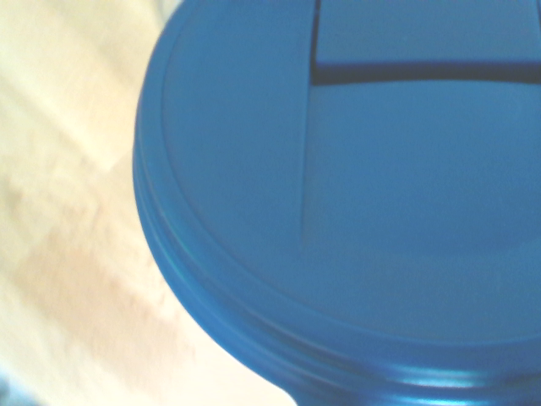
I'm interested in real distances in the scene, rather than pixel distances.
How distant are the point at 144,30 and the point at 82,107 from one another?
0.237 ft

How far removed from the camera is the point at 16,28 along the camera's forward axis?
0.358m

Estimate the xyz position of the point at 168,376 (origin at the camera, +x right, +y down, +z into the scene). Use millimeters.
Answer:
(-81, 140, 407)

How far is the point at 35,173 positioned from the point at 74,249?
62 millimetres

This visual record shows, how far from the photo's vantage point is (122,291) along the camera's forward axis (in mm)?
393

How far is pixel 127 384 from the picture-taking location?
0.402m

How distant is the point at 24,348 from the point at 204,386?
0.139m

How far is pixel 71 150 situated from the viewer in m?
0.373

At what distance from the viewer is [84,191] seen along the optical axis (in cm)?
37.8

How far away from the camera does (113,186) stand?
38.1 centimetres

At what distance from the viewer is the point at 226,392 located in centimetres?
41.6

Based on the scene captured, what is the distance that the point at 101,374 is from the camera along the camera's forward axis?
39.7 cm

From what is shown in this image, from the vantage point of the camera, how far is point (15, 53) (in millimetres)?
359

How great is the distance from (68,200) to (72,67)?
9.5 cm

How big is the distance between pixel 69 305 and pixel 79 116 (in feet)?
0.463

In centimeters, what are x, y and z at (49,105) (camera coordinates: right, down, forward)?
(-15.8, -6.6, 36.7)

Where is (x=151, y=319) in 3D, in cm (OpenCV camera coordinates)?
(-9.3, 9.4, 39.9)

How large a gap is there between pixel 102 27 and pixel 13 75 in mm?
70
